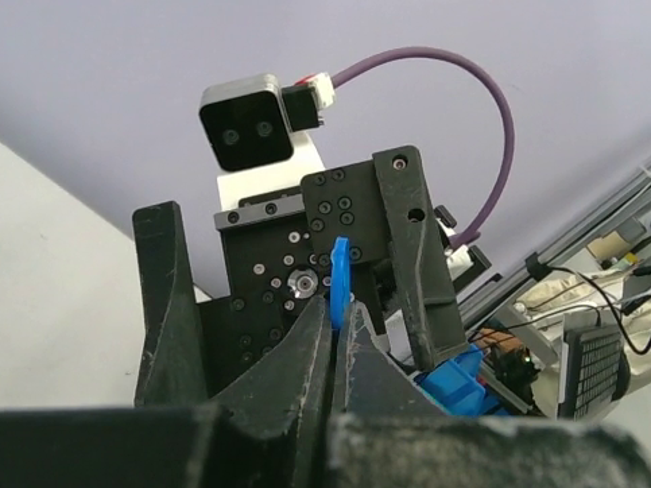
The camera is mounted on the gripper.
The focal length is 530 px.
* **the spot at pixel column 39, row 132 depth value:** 33.0 in.
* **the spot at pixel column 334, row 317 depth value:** 5.0 in.
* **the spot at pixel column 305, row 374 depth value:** 3.6 in.
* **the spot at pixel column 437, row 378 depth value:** 45.8 in.
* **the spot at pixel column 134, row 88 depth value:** 30.9 in.
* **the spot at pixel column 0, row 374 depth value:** 22.5 in.
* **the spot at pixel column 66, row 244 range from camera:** 29.5 in.
